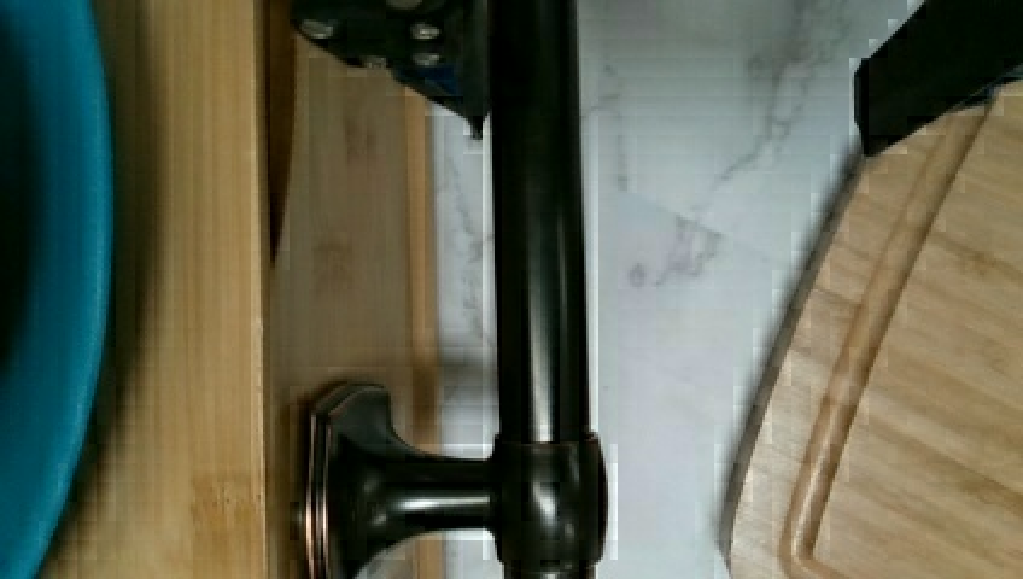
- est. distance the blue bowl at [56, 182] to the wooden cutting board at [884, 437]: 22.3 cm
